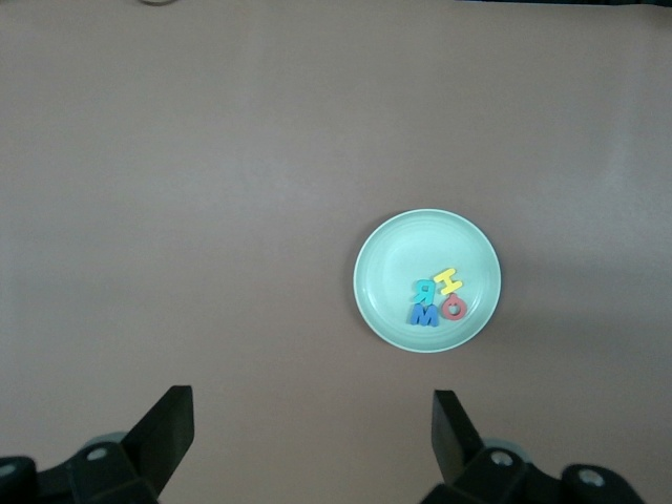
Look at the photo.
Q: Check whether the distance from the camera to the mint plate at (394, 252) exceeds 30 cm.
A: yes
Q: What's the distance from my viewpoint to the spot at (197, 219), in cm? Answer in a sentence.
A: The spot at (197, 219) sits 61.0 cm from the camera.
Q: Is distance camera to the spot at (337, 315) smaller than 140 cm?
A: yes
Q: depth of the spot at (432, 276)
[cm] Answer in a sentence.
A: Relative to the camera, the spot at (432, 276) sits at a depth of 58.0 cm.
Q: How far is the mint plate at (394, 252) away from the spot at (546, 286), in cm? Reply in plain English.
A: Straight-line distance, the mint plate at (394, 252) to the spot at (546, 286): 21.9 cm.
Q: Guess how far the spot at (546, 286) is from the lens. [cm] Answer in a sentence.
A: The spot at (546, 286) lies at roughly 57.1 cm from the camera.
